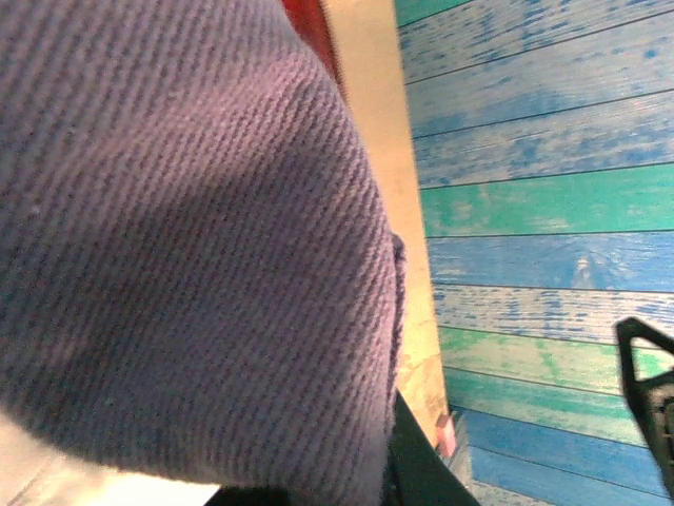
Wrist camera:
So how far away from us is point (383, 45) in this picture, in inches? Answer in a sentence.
The distance between the lens and point (383, 45) is 20.2 inches.
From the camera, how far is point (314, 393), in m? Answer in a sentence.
Seen from the camera, point (314, 393) lies at a depth of 0.060 meters.
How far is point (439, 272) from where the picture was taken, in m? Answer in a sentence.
The distance between the lens and point (439, 272) is 0.689 meters.
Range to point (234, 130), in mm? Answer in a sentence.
Point (234, 130) appears at a camera distance of 71 millimeters.
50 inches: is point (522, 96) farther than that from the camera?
no
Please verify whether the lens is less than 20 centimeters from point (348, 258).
yes
